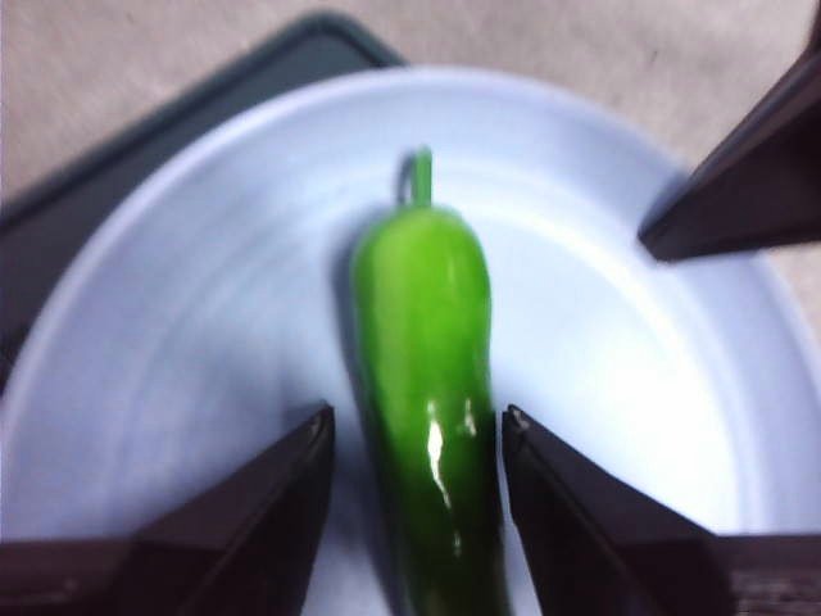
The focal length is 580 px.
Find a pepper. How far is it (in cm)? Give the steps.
Position in the image: (423, 334)
Opposite edges: (362, 390), (490, 379)
Span in pixels = sqrt((490 - 362)^2 + (390 - 379)^2) = 128 px
Real span: about 2.9 cm
Distance from the camera = focal length * real span / span in pixels = 580 * 2.9 / 128 = 13.1 cm
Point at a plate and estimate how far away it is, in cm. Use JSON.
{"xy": [616, 361], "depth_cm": 17.8}
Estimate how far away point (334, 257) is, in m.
0.159
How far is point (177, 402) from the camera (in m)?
0.140
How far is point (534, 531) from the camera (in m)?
0.110
